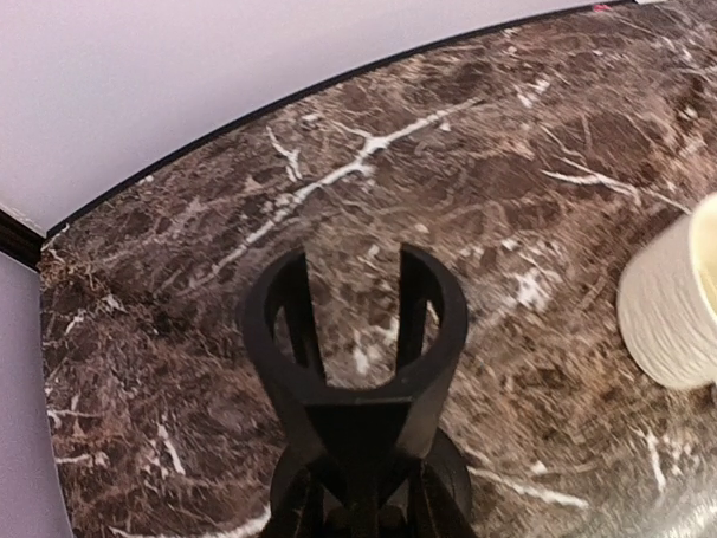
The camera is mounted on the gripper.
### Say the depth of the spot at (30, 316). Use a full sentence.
Relative to the camera, the spot at (30, 316) sits at a depth of 337 millimetres.

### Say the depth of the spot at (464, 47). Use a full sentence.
Relative to the camera, the spot at (464, 47) sits at a depth of 341 millimetres.

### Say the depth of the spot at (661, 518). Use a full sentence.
Relative to the camera, the spot at (661, 518) sits at a depth of 169 millimetres.

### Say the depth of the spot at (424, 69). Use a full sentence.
Relative to the camera, the spot at (424, 69) sits at a depth of 337 millimetres.

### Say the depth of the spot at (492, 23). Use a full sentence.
Relative to the camera, the spot at (492, 23) sits at a depth of 367 millimetres.

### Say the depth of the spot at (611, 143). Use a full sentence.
Relative to the camera, the spot at (611, 143) sits at a depth of 276 millimetres.

